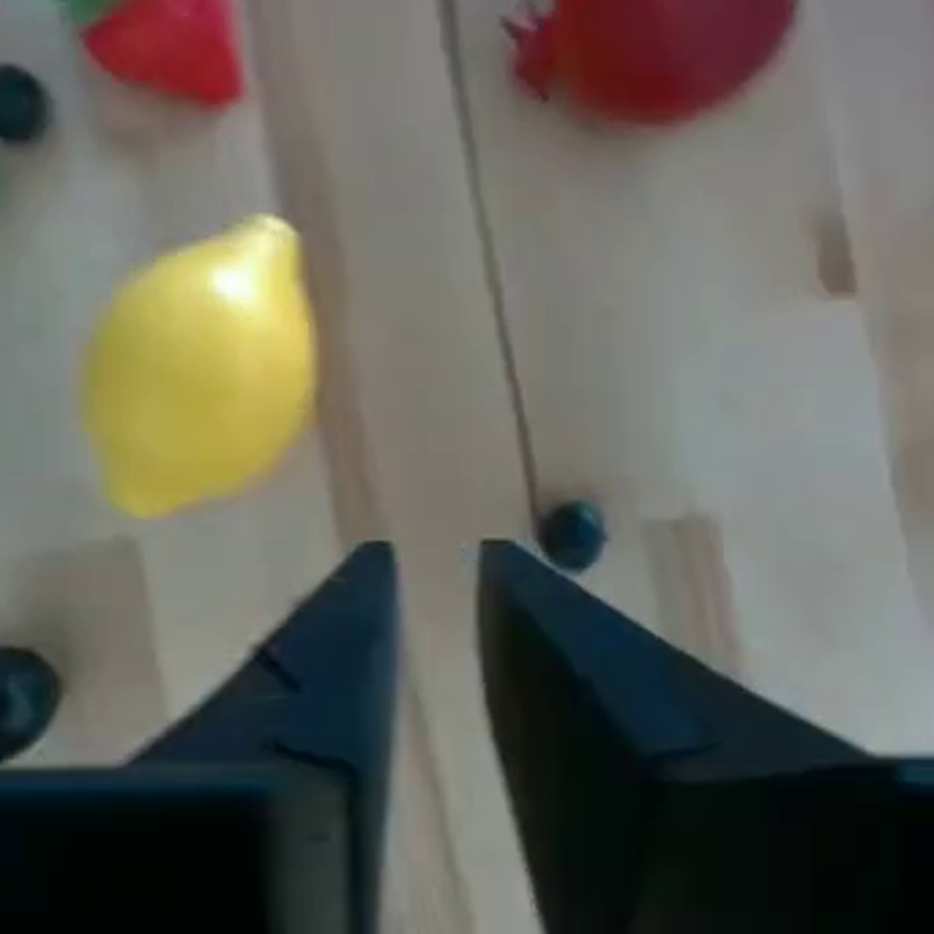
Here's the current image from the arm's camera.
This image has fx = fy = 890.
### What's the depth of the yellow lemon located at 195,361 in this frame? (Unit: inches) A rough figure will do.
It's 6 inches away.

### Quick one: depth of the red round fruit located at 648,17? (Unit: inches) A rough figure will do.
Its depth is about 7 inches.

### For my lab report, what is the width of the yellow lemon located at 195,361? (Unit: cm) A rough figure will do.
Somewhere near 5 centimeters.

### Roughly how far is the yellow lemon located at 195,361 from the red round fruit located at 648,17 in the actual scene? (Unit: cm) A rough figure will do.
I get 11 centimeters.

